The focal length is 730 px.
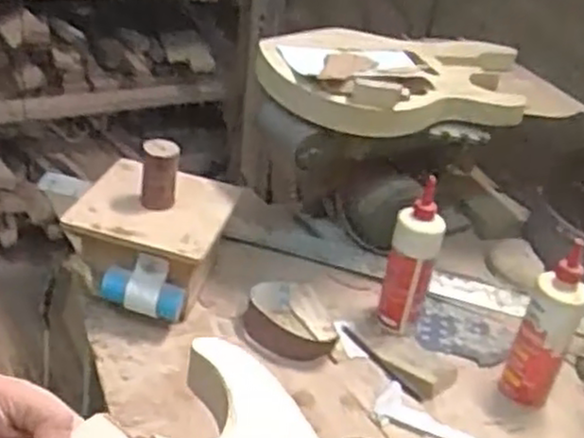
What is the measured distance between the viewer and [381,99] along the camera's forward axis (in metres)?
0.98

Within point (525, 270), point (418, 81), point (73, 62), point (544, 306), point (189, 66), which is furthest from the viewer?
point (189, 66)

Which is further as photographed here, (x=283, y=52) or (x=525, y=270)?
(x=525, y=270)

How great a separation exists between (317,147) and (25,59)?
1.15m

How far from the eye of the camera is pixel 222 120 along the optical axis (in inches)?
86.82

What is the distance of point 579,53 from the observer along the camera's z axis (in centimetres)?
136.8

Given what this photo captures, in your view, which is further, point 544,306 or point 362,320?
point 362,320

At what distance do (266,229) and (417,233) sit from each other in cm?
30.2

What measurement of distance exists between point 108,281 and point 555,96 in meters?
0.76

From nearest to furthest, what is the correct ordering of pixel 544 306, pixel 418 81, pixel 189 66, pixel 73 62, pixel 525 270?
1. pixel 544 306
2. pixel 418 81
3. pixel 525 270
4. pixel 73 62
5. pixel 189 66

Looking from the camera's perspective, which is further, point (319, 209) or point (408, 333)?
point (319, 209)

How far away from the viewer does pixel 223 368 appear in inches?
20.83

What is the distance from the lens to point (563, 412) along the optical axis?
0.98 meters

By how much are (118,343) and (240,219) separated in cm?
32.4

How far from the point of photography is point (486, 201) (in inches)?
54.39

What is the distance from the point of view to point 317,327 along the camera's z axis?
3.440ft

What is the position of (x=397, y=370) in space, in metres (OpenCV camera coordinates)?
(0.142, 0.204, 1.001)

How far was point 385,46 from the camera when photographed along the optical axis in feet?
3.92

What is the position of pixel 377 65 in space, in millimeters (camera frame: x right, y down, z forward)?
(128, -229, 1084)

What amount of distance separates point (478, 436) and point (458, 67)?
0.56 meters

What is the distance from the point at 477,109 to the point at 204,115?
128.9 cm

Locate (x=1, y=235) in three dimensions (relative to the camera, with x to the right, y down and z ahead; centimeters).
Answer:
(-80.0, 4.5, 201.7)

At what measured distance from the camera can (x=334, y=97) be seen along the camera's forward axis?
3.205 feet
